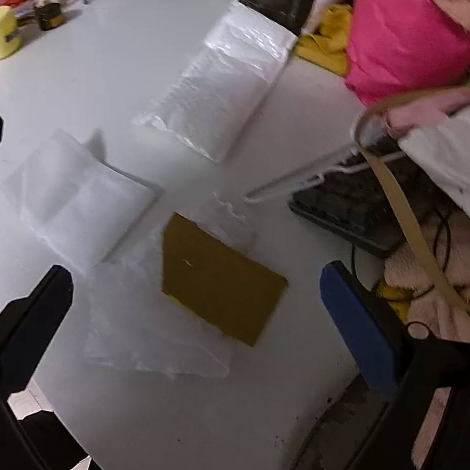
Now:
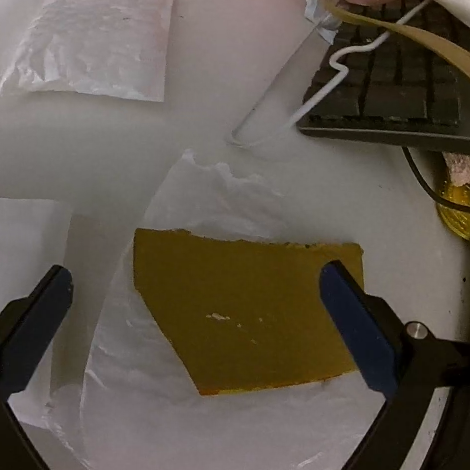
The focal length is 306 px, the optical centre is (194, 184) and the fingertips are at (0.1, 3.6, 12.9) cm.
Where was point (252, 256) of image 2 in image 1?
[216, 247]
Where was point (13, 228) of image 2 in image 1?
[123, 190]
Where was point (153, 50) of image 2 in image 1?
[228, 133]
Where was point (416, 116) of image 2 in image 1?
[343, 218]
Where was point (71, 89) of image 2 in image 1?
[177, 138]
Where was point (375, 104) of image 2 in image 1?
[326, 204]
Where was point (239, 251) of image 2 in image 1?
[214, 243]
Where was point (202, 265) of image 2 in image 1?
[192, 238]
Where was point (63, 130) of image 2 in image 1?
[165, 157]
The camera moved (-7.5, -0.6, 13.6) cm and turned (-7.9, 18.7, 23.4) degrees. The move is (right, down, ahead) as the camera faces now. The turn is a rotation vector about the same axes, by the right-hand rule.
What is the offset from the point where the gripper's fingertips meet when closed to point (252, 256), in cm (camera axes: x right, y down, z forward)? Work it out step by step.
Same point in image 1: (216, 247)
Lens distortion: small
With the camera's turn undone = (216, 247) rotated by (7.9, -18.7, -23.4) degrees = (133, 212)
Parallax in x = 133 - 252 = -119 px
Pixels from centre = 133 - 194 = -61 px
Depth = (focal length * move right - pixels from centre * move ahead) / parallax = (306 * (-7.5) - (-61) * 13.6) / (-119) = (-2295 - (-829.6)) / (-119) = -1465.4 / (-119) = 12.3 cm
Right of the camera = (x - centre x) * depth / focal length = (252 - 194) * 12.3 / 306 = 2.3 cm
Down from the camera = (y - centre y) * depth / focal length = (256 - 184) * 12.3 / 306 = 2.9 cm
From the fingertips = (right, down, depth) - fingertips = (2.3, 2.9, 12.3) - (0.1, 3.6, 12.9) = (2.2, -0.7, -0.6) cm
Would the fingertips close on that exact spot? maybe
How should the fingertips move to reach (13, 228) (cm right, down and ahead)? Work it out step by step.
Same point in image 1: (123, 190)
Lens distortion: too large to triangulate
Depth by eye ~ 12.7 cm
Right of the camera ~ -8.7 cm
Down from the camera ~ 2.1 cm
From the fingertips = (right, down, depth) - fingertips = (-8.7, 2.1, 12.7) - (0.1, 3.6, 12.9) = (-8.8, -1.5, -0.2) cm
Would the fingertips close on that exact spot? no
